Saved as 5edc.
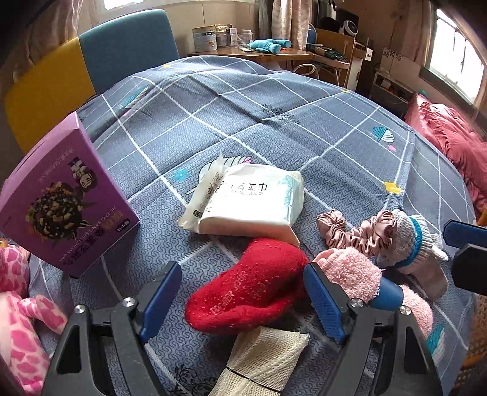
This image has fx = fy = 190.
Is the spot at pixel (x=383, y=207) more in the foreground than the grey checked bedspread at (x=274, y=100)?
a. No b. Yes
b.
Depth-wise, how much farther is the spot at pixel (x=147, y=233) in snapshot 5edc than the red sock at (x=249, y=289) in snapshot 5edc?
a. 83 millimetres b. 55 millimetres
b.
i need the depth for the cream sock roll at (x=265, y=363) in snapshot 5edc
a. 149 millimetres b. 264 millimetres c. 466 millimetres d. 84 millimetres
d.
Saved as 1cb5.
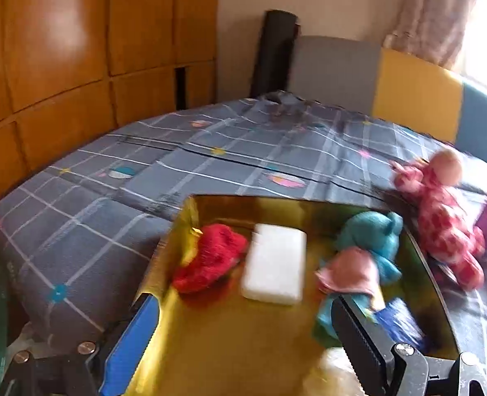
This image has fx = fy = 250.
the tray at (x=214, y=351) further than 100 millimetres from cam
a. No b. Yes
b.
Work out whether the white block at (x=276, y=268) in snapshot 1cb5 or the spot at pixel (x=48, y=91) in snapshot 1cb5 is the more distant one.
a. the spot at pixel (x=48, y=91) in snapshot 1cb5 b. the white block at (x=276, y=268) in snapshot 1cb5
a.
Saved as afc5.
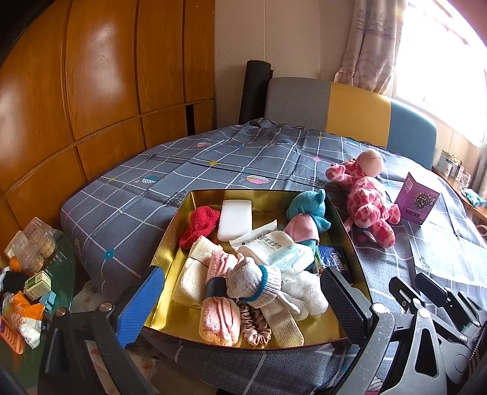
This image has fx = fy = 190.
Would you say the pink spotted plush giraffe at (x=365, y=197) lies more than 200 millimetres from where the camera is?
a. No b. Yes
b.
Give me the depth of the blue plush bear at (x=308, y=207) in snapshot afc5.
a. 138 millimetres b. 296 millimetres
b.
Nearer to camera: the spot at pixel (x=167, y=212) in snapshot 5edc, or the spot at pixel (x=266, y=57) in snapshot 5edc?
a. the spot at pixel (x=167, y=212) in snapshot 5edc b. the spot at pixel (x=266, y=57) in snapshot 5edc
a.
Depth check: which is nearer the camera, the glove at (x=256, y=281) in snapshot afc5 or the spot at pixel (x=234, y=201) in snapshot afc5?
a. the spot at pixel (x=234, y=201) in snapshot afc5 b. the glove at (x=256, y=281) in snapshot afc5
b.
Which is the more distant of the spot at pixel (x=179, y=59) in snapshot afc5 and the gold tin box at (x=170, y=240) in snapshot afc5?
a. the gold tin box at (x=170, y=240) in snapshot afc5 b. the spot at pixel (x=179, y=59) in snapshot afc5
b.
